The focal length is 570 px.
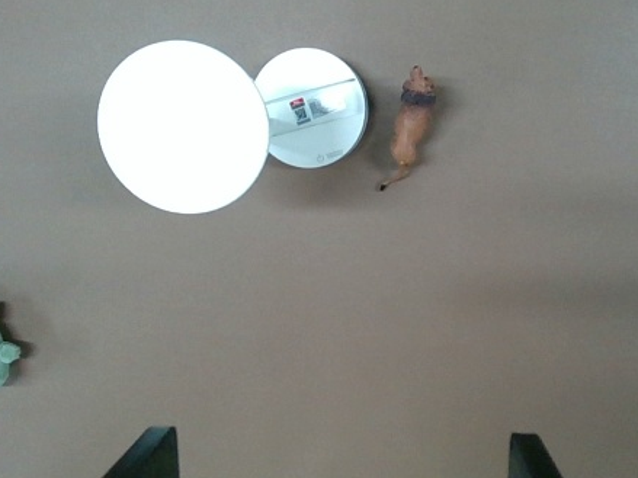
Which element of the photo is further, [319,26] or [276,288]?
[276,288]

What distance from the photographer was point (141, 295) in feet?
2.25

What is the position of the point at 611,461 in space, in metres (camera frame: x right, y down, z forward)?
(0.347, 0.265, 0.628)

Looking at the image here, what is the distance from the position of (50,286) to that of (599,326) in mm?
642

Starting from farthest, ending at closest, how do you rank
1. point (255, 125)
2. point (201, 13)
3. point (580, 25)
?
point (201, 13) > point (580, 25) > point (255, 125)

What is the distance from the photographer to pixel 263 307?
662mm

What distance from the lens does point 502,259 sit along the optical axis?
60.2cm

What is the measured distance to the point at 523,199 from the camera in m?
0.58

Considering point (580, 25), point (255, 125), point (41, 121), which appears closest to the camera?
point (255, 125)

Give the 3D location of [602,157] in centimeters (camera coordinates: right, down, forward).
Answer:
(29.6, -8.6, 56.2)

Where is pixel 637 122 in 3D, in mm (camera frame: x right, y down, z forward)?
(327, -120, 549)

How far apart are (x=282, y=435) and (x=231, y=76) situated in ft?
1.52

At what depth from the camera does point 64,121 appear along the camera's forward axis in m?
0.66

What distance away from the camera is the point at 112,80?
1.308ft

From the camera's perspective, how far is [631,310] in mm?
588

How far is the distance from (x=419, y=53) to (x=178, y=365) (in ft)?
1.49

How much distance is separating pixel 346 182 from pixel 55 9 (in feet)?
1.17

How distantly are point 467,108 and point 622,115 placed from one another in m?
0.16

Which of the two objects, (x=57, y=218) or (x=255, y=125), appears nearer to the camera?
(x=255, y=125)

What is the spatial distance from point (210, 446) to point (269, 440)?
7.8 centimetres

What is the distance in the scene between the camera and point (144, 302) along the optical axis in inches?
27.05

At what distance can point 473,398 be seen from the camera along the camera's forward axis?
64.2 cm

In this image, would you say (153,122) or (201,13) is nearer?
(153,122)
